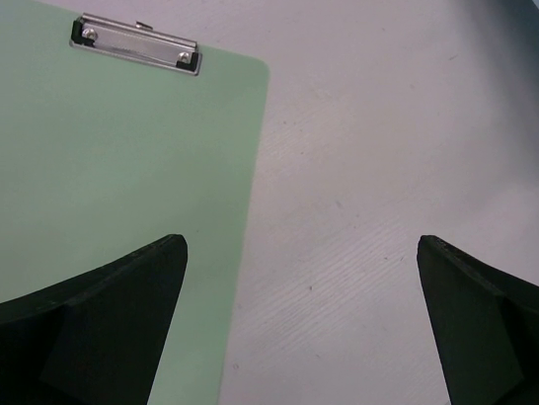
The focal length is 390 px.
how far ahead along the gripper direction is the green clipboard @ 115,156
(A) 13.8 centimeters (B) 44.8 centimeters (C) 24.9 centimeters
A
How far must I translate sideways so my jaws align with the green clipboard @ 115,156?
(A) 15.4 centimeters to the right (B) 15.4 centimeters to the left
B
